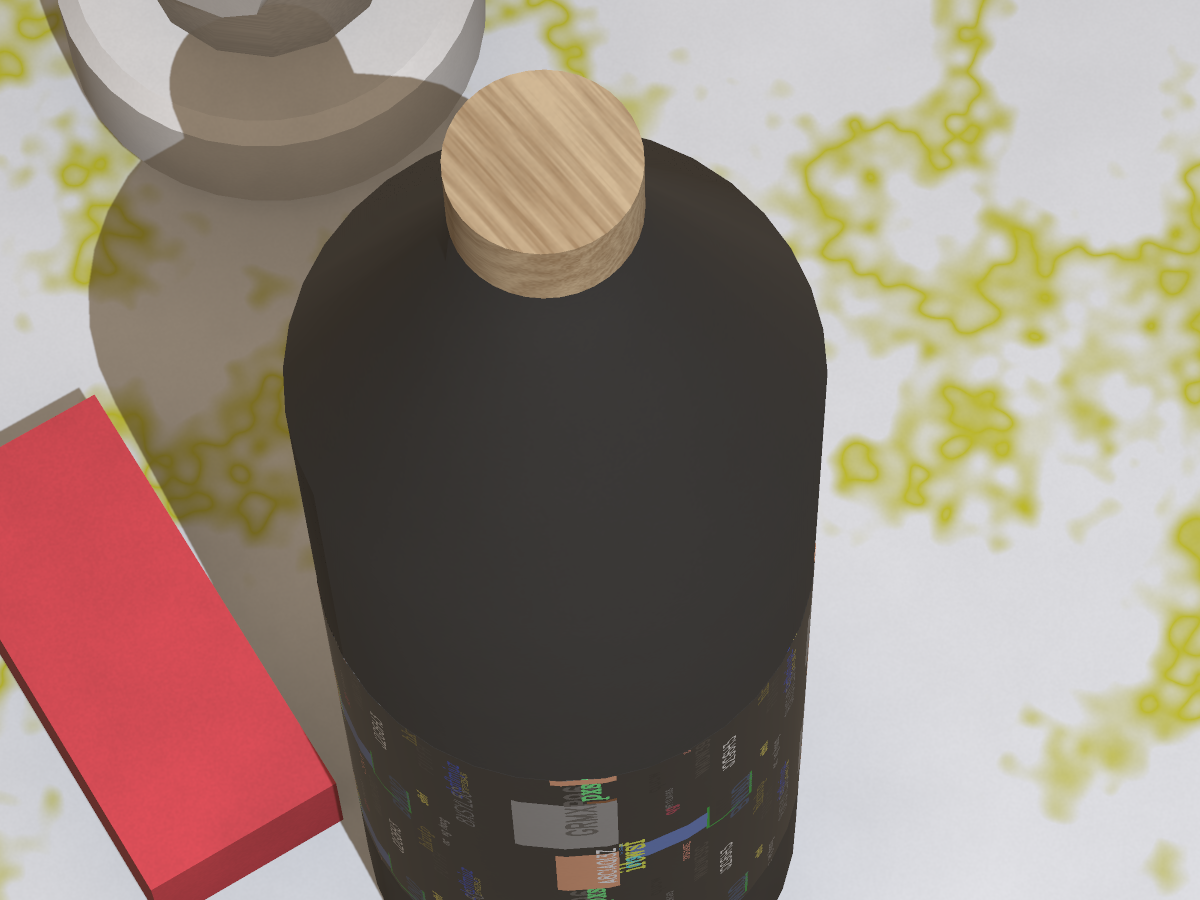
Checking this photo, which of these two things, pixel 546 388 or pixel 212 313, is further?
pixel 212 313

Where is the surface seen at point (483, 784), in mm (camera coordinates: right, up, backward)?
(-20, -58, -868)

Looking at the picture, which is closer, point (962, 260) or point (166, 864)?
point (166, 864)

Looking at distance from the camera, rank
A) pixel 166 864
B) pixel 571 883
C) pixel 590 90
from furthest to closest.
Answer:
pixel 166 864 > pixel 571 883 > pixel 590 90

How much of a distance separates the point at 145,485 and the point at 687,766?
0.194 m

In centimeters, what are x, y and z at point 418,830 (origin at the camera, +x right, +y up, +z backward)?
(-3.3, -7.0, -91.8)

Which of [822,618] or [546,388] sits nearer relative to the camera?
[546,388]

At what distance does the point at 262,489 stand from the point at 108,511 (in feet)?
0.132

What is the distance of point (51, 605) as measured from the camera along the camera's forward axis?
3.323ft

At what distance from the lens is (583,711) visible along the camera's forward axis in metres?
0.826

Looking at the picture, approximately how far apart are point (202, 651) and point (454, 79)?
0.142 m

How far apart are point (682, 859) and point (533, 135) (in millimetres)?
223

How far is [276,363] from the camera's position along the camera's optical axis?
105.8 cm

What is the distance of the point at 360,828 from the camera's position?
1.019 meters

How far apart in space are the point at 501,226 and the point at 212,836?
0.969 ft

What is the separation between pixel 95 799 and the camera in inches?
39.34

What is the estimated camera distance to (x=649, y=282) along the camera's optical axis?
2.473 feet

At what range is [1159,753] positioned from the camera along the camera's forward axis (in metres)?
1.022

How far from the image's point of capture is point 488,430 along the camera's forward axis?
0.763m

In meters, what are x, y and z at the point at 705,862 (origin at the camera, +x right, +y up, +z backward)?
(0.020, -0.077, -0.928)

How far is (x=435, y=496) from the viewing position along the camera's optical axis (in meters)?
0.776

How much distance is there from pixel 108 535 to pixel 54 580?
14 mm

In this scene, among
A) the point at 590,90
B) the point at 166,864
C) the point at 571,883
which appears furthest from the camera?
the point at 166,864
